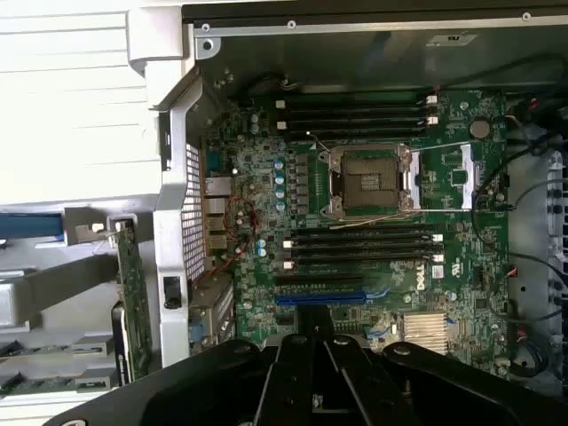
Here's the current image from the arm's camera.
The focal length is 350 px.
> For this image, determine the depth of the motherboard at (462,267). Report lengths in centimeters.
Roughly 36.6 cm.
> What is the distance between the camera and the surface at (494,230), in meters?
I'd say 0.364 m.
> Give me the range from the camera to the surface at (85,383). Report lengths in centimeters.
Approximately 35.4 cm.
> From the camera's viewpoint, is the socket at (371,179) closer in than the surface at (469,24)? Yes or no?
no
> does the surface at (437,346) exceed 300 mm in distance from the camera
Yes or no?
yes
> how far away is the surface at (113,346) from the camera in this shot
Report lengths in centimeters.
Close to 36.2 cm.
